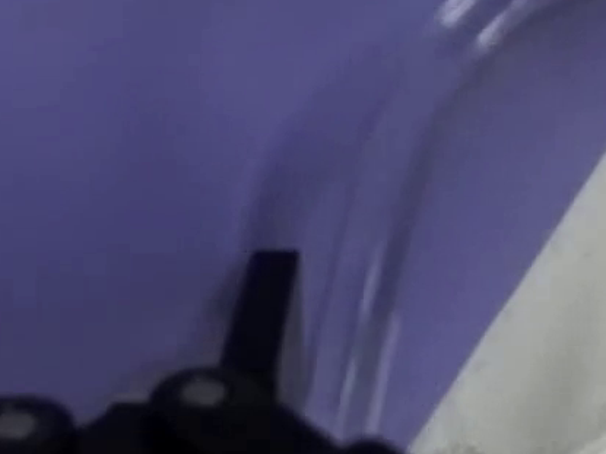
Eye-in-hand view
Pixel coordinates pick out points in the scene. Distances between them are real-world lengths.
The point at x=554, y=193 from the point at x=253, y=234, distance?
71 mm
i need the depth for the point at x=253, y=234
165 mm
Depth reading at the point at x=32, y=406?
115 mm
